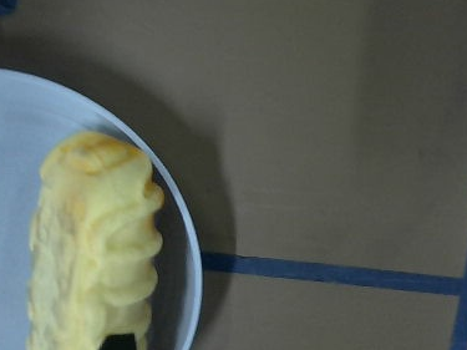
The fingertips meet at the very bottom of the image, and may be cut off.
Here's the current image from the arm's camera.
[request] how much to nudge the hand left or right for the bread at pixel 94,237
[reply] 8.0 centimetres left
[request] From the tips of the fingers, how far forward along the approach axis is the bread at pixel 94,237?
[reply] ~7.1 centimetres
